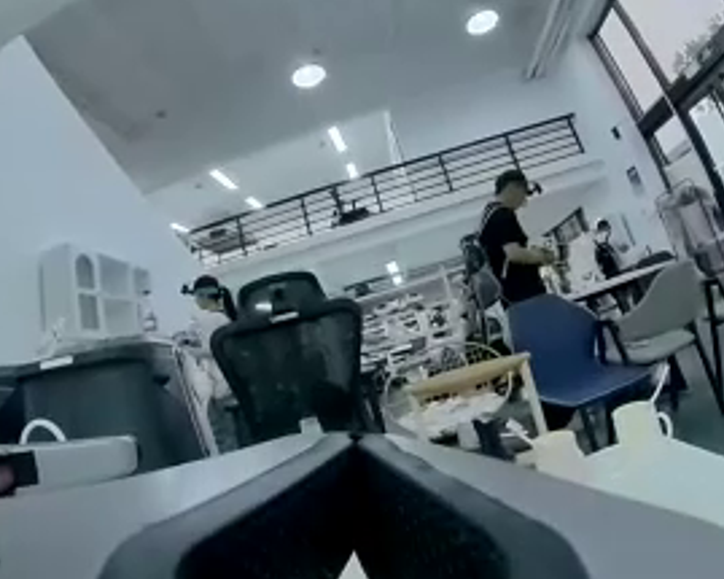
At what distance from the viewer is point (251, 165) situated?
7.192m

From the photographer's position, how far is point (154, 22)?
15.546 ft

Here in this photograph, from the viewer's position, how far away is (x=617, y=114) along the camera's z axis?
5.238 metres

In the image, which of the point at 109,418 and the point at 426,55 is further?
the point at 426,55

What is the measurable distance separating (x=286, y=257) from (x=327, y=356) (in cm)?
553.5

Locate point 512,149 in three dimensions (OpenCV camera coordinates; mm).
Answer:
(2639, -2390, 6539)

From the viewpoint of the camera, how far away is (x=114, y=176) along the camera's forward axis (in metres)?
3.404

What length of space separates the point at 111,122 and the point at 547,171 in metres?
7.743

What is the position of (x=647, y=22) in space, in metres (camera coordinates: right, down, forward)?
(3.907, -3.474, 4.103)

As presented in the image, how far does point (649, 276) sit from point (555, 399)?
3.999 feet

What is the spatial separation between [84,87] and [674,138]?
894.9cm

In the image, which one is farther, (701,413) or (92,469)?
(701,413)

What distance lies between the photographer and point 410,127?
6.997 metres

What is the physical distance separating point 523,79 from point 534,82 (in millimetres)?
210

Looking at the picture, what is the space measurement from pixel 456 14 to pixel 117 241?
242.33 inches

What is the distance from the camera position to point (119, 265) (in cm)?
289.4

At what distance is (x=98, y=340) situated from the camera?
236.4cm

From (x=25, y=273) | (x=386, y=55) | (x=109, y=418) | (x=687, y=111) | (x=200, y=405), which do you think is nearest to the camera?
(x=109, y=418)

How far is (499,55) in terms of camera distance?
6.561 meters

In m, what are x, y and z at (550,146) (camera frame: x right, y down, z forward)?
(3.314, -2.429, 6.434)

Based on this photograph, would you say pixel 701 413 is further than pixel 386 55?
No

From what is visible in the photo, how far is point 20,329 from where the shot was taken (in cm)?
203.7

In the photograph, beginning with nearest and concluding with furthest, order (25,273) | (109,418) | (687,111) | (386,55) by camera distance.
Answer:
(109,418), (25,273), (687,111), (386,55)
